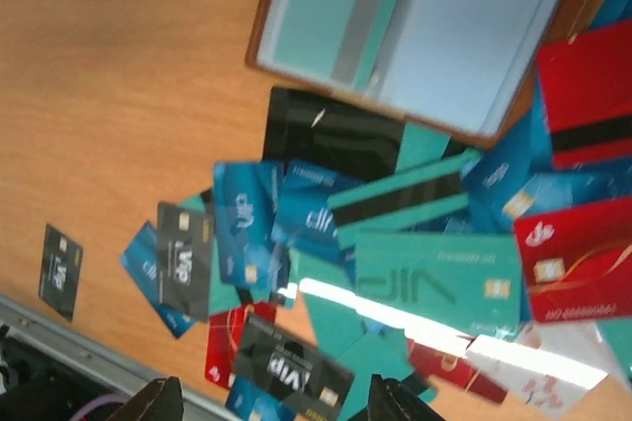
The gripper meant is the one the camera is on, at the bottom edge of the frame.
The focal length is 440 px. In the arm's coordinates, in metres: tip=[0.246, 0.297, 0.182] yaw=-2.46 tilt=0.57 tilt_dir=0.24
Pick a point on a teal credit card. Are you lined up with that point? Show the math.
Teal credit card: pixel (457, 282)
Where the gripper would land: (430, 253)
Error right in the image: about 0.015 m
Error up in the image: about -0.013 m
Image right, in the arm's axes = (cos(yaw), sin(yaw)) = (cos(-2.46), sin(-2.46)) = (-0.777, -0.630)
Image up, in the arm's axes = (-sin(yaw), cos(yaw)) = (0.630, -0.777)
Move = error right * image right + error up * image up = 0.015 * (-0.777, -0.630) + (-0.013) * (0.630, -0.777) = (-0.020, 0.001) m
New position = tip + move = (0.246, 0.297) + (-0.020, 0.001) = (0.226, 0.298) m
Distance to move = sqrt((-0.020)^2 + 0.001^2) = 0.02002 m
Lined up (within 0.02 m)? 0.02002 >= 0.02, so no
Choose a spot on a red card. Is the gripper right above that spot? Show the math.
Red card: pixel (576, 250)
Where the gripper would land: (430, 253)
Error right in the image: about 0.064 m
Error up in the image: about 0.010 m
Image right, in the arm's axes = (cos(yaw), sin(yaw)) = (cos(-2.46), sin(-2.46)) = (-0.777, -0.630)
Image up, in the arm's axes = (-sin(yaw), cos(yaw)) = (0.630, -0.777)
Move = error right * image right + error up * image up = 0.064 * (-0.777, -0.630) + 0.010 * (0.630, -0.777) = (-0.043, -0.048) m
New position = tip + move = (0.246, 0.297) + (-0.043, -0.048) = (0.203, 0.249) m
Distance to move = sqrt((-0.043)^2 + (-0.048)^2) = 0.064 m
Lined up (within 0.02 m)? 0.064 >= 0.02, so no
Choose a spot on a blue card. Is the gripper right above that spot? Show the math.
Blue card: pixel (137, 260)
Where the gripper would land: (430, 253)
Error right in the image: about -0.227 m
Error up in the image: about -0.034 m
Image right, in the arm's axes = (cos(yaw), sin(yaw)) = (cos(-2.46), sin(-2.46)) = (-0.777, -0.630)
Image up, in the arm's axes = (-sin(yaw), cos(yaw)) = (0.630, -0.777)
Move = error right * image right + error up * image up = -0.227 * (-0.777, -0.630) + (-0.034) * (0.630, -0.777) = (0.155, 0.169) m
New position = tip + move = (0.246, 0.297) + (0.155, 0.169) = (0.401, 0.466) m
Distance to move = sqrt(0.155^2 + 0.169^2) = 0.229 m
Lined up (within 0.02 m)? 0.229 >= 0.02, so no
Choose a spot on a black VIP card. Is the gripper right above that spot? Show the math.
Black VIP card: pixel (283, 365)
Where the gripper would land: (430, 253)
Error right in the image: about -0.092 m
Error up in the image: about -0.093 m
Image right, in the arm's axes = (cos(yaw), sin(yaw)) = (cos(-2.46), sin(-2.46)) = (-0.777, -0.630)
Image up, in the arm's axes = (-sin(yaw), cos(yaw)) = (0.630, -0.777)
Move = error right * image right + error up * image up = -0.092 * (-0.777, -0.630) + (-0.093) * (0.630, -0.777) = (0.013, 0.130) m
New position = tip + move = (0.246, 0.297) + (0.013, 0.130) = (0.259, 0.427) m
Distance to move = sqrt(0.013^2 + 0.130^2) = 0.131 m
Lined up (within 0.02 m)? 0.131 >= 0.02, so no
